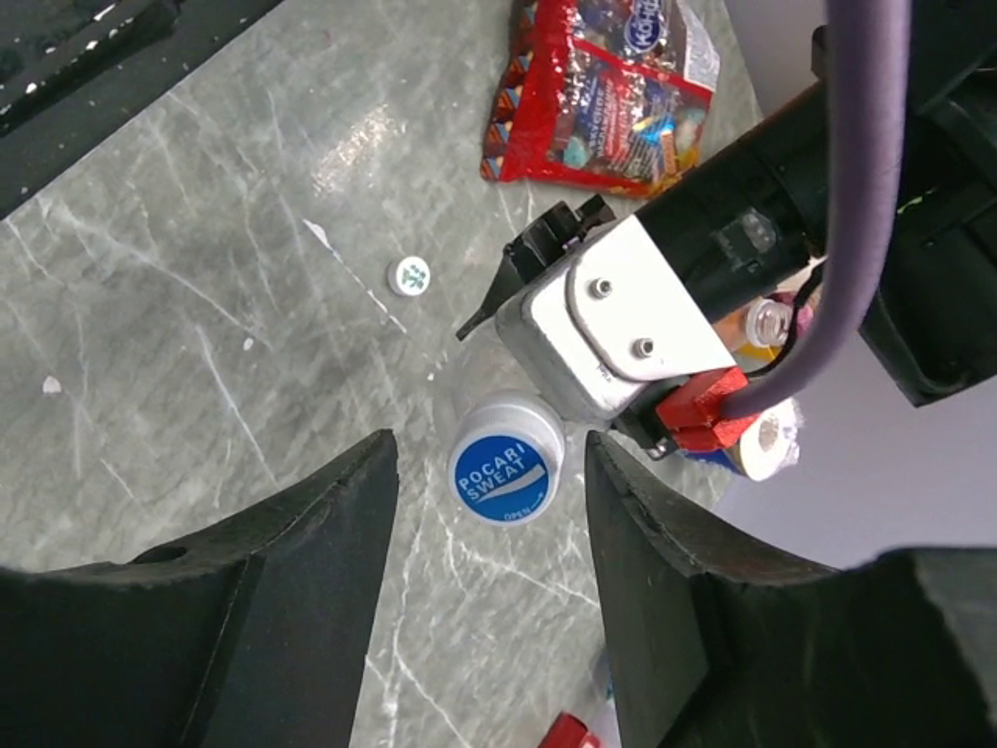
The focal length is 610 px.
The cap at (507,455) sideways from the fingers: how far? [millimetres]

That's 5 millimetres right.

From the camera, how far is the cap at (507,455)? [millimetres]

It's about 160 millimetres away.

